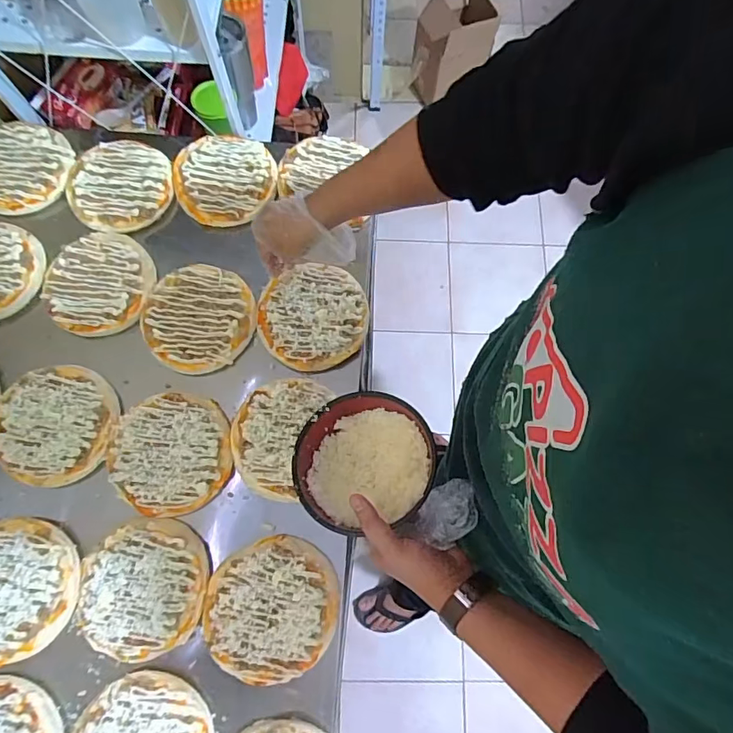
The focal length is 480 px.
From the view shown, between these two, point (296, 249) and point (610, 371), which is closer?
point (610, 371)

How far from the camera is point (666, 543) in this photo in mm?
160

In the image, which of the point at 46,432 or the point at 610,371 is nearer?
the point at 610,371

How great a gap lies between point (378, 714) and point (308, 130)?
5.024 ft

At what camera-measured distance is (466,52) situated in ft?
4.818

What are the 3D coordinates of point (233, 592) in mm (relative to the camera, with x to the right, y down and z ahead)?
(-149, 254, 533)

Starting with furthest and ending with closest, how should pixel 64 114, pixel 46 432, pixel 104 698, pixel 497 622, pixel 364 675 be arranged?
pixel 364 675, pixel 64 114, pixel 46 432, pixel 104 698, pixel 497 622

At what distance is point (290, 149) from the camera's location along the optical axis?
702 mm

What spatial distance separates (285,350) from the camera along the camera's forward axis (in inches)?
24.43

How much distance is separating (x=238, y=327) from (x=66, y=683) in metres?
0.453

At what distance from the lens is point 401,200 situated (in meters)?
0.462

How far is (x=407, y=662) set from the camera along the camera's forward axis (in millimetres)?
1231

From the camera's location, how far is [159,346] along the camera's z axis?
24.55 inches

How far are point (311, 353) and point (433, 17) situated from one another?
133.9cm

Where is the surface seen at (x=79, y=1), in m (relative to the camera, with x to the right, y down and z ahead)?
(-0.346, -0.440, 0.573)

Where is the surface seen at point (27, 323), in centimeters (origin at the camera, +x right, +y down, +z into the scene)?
(-45.7, -5.7, 64.0)

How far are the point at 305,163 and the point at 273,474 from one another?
450 mm

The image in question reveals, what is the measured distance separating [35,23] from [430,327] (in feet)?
3.567

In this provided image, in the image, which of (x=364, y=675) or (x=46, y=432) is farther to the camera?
(x=364, y=675)

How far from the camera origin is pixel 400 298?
4.751 feet

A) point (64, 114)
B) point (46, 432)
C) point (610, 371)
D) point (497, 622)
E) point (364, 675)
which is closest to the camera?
point (610, 371)

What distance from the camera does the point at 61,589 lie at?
539 mm

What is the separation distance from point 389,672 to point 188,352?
1.036 m
